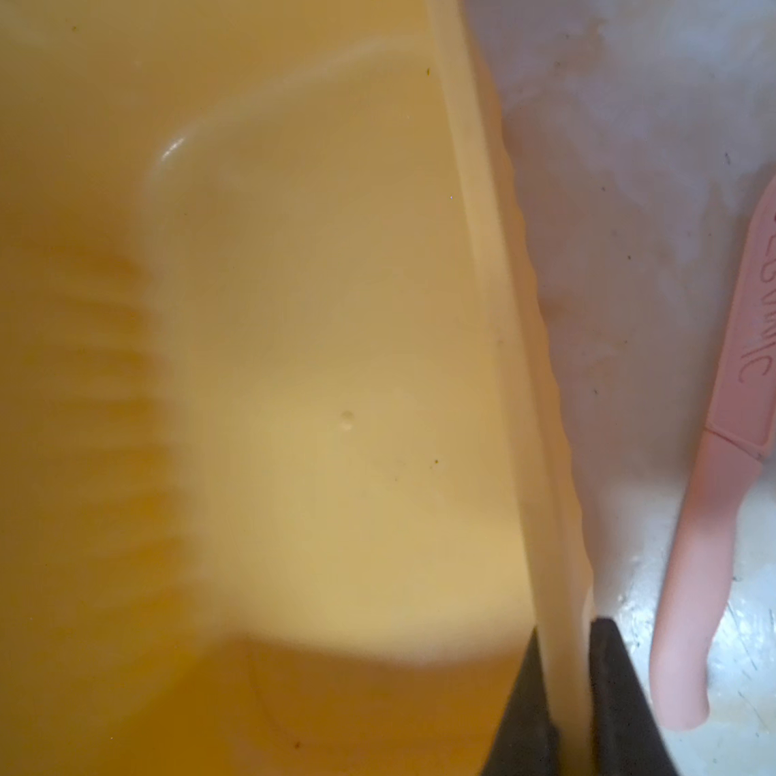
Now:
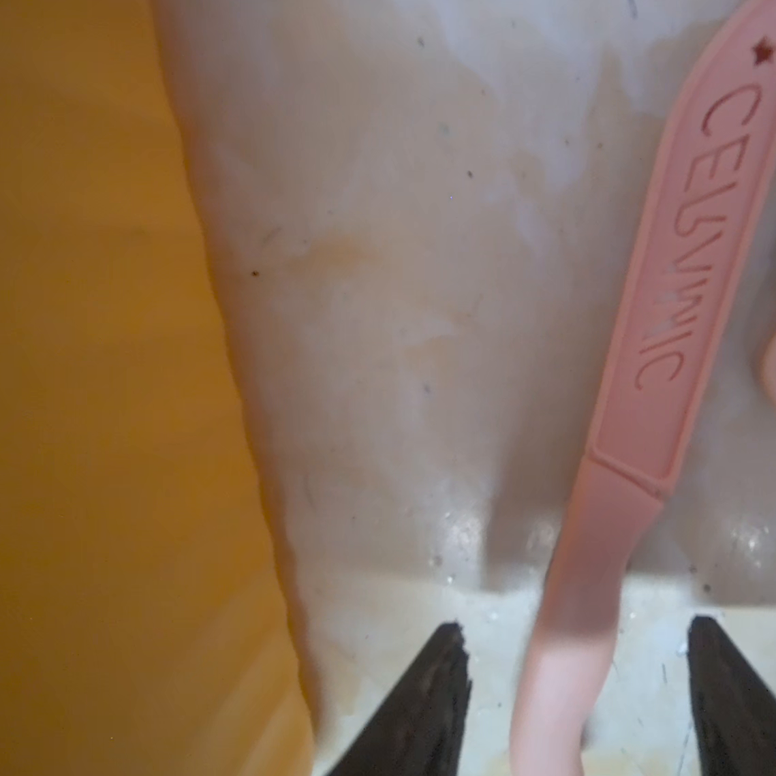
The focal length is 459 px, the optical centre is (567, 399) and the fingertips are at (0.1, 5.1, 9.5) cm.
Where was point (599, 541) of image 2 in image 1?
[716, 491]
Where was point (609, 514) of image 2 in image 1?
[723, 471]
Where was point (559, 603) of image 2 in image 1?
[688, 543]
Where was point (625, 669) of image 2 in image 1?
[739, 614]
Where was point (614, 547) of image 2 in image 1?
[727, 495]
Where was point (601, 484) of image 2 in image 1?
[717, 449]
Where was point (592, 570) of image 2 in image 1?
[712, 515]
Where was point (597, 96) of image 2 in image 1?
[708, 208]
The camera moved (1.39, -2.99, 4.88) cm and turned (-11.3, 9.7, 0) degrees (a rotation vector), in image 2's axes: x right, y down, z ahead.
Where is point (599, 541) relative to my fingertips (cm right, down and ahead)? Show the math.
Same point in image 1: (716, 491)
Lens distortion: small
Corrected for the turn = (716, 491) rotated by (11.3, -9.7, 0) degrees = (632, 397)
Shift in y = 397 - 541 = -144 px
Pixels from centre = 397 - 399 = -2 px
Depth = (focal length * move down - pixels from centre * move ahead) / shift = (459 * (-2.99) - (-2) * 4.88) / (-144) = (-1372.41 - (-9.76)) / (-144) = -1362.65 / (-144) = 9.5 cm
Right of the camera: about 0.7 cm
Down from the camera: about 2.7 cm
From the fingertips = (right, down, depth) - fingertips = (0.7, 2.7, 9.5) - (0.1, 5.1, 9.5) = (0.6, -2.4, 0.0) cm
Between the fingers? no
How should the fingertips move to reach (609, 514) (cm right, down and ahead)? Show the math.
Same point in image 1: (723, 471)
Lens distortion: small
Corrected for the turn = (723, 471) rotated by (11.3, -9.7, 0) degrees = (639, 379)
Shift in y = 379 - 514 = -135 px
Pixels from centre = 379 - 399 = -20 px
Depth = (focal length * move down - pixels from centre * move ahead) / shift = (459 * (-2.99) - (-20) * 4.88) / (-135) = (-1372.41 - (-97.6)) / (-135) = -1274.81 / (-135) = 9.4 cm
Right of the camera: about 0.9 cm
Down from the camera: about 2.2 cm
From the fingertips = (right, down, depth) - fingertips = (0.9, 2.2, 9.4) - (0.1, 5.1, 9.5) = (0.8, -2.9, -0.1) cm
Between the fingers? no
